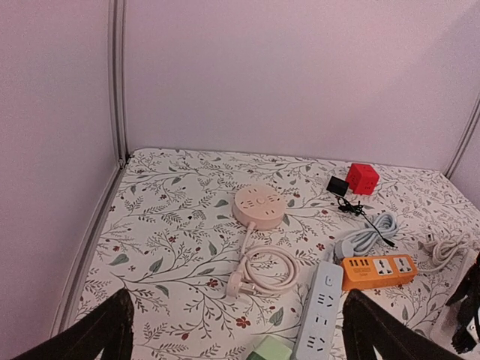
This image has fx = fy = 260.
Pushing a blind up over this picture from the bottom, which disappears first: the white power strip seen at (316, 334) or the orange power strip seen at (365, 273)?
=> The white power strip
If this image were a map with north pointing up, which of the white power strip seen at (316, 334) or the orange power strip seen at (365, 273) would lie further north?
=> The orange power strip
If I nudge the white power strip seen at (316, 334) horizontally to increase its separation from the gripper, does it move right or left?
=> Right
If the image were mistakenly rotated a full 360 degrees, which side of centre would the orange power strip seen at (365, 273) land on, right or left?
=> Right
